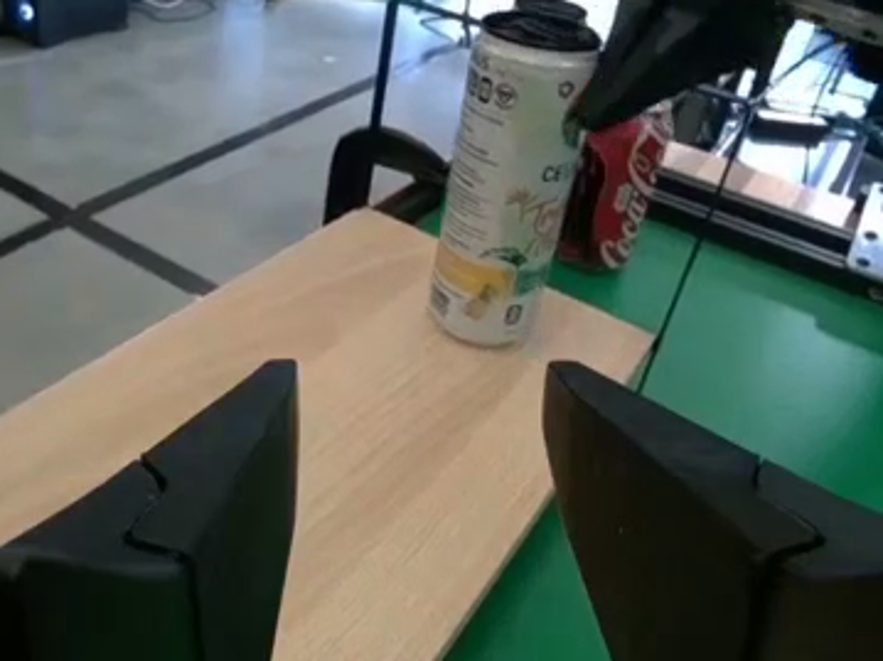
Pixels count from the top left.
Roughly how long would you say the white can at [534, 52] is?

approx. 16.5cm

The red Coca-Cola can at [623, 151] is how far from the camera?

approx. 54.1cm

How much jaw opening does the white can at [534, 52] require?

approx. 5.7cm

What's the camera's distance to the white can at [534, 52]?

approx. 35.1cm

